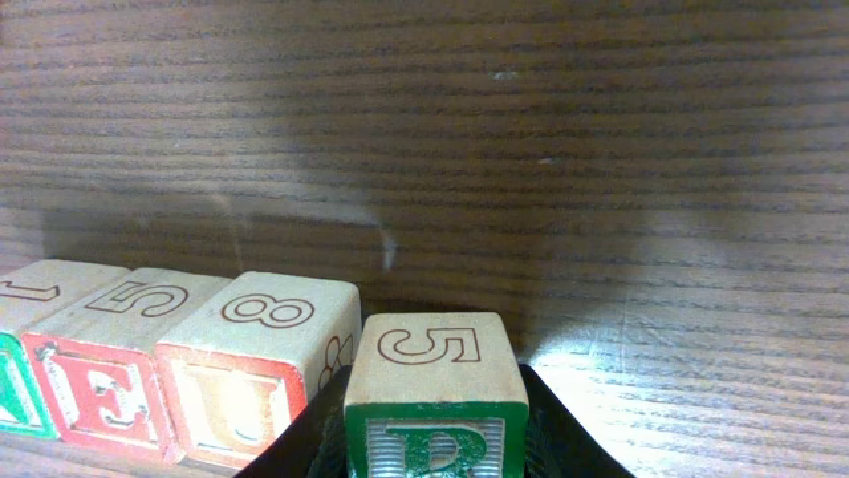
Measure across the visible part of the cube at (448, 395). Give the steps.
Real size ~ 3.0 cm
Edge pixels: (345, 395), (525, 395)
Size in pixels = 525 - 345 = 180 px
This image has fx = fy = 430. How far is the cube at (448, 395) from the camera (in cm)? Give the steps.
Depth = focal length * real size / size in pixels = 430 * 3.0 / 180 = 7.2 cm
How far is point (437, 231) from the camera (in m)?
0.092
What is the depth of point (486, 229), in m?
0.090
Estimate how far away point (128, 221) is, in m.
0.106
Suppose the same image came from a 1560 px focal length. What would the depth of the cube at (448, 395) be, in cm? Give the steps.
Depth = focal length * real size / size in pixels = 1560 * 3.0 / 180 = 26.0 cm
